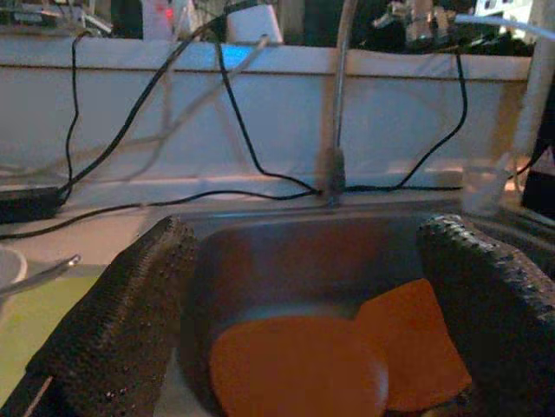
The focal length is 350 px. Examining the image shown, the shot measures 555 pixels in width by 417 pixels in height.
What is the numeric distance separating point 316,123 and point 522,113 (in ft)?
1.072

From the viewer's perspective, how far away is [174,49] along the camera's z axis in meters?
0.460

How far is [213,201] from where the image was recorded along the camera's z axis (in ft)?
1.791

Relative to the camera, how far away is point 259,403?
0.385 m

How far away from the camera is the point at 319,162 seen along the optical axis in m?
0.581

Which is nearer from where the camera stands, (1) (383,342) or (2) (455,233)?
(2) (455,233)

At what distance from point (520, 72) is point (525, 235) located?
0.977 ft

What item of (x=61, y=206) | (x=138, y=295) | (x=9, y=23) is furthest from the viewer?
(x=61, y=206)

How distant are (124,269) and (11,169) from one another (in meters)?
0.539

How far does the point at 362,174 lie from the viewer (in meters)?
0.607

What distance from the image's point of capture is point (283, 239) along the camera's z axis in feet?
1.667

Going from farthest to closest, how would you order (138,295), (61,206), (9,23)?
(61,206) → (9,23) → (138,295)

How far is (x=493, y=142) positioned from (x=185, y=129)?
546 mm

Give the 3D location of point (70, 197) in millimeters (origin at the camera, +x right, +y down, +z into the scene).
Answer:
(-308, -15, 504)

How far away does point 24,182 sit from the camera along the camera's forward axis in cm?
48.8

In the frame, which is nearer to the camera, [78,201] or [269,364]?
[269,364]

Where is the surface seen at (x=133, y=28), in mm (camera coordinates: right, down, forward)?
(-216, -259, 500)

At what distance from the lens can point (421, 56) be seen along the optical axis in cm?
53.7

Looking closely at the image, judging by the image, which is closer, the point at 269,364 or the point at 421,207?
the point at 269,364

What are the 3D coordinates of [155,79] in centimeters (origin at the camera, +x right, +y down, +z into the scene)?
(-15.5, -15.7, 42.4)

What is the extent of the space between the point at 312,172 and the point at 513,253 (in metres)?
0.517

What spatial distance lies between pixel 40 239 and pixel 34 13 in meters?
0.261

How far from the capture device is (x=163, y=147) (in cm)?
51.7
